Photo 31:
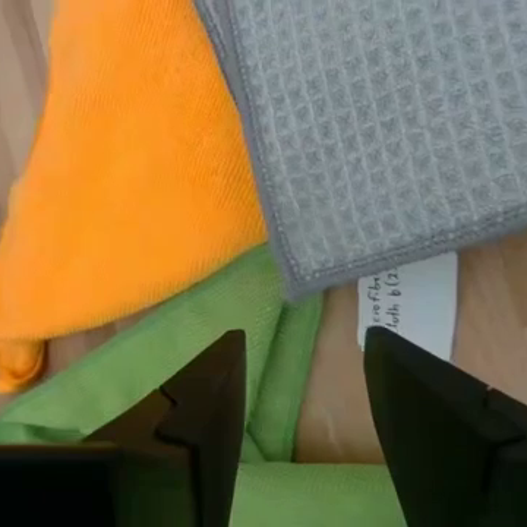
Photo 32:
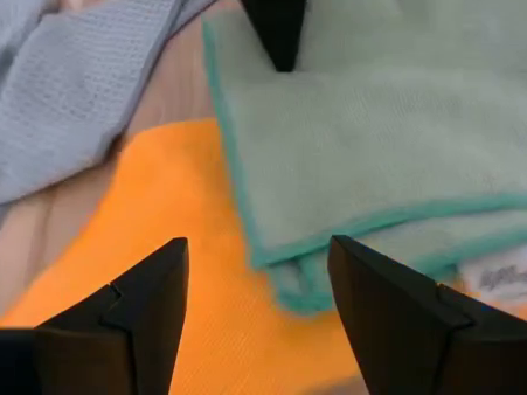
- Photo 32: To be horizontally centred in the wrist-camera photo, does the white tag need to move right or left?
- left
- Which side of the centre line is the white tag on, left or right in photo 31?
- right
